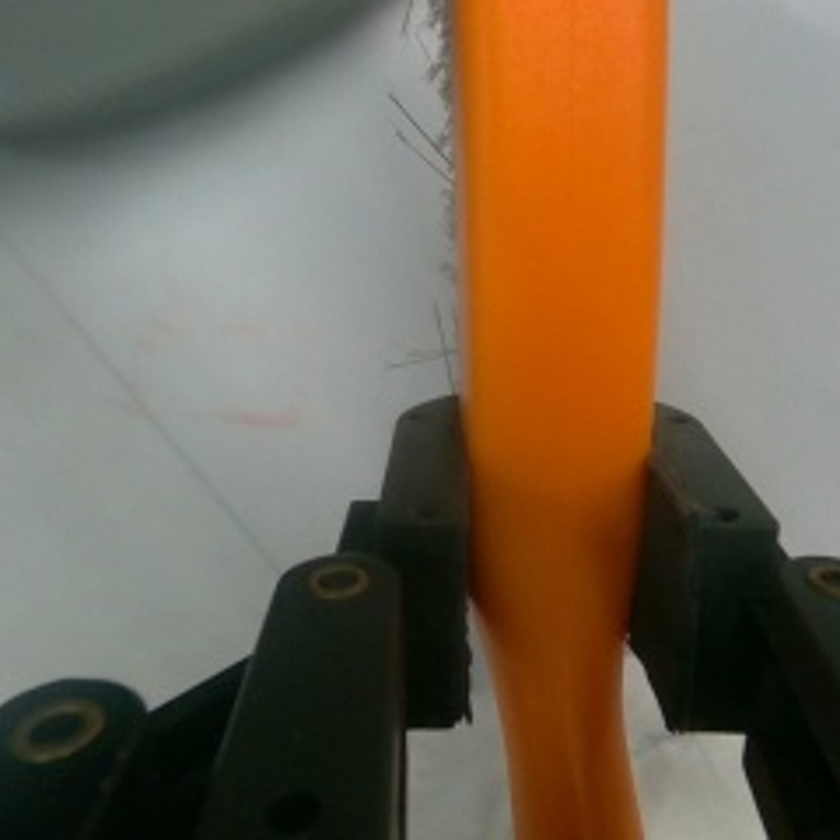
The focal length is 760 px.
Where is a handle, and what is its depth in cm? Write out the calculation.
Position in the image: (558, 316)
Edges: (463, 420), (652, 420)
Apparent size = 652 − 463 = 189 px
True size ≈ 2.2 cm
Depth = focal length × true size / apparent size = 760 × 2.2 / 189 = 8.8 cm
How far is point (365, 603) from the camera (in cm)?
6.8
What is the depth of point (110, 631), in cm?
16.9
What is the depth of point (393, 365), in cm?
17.6
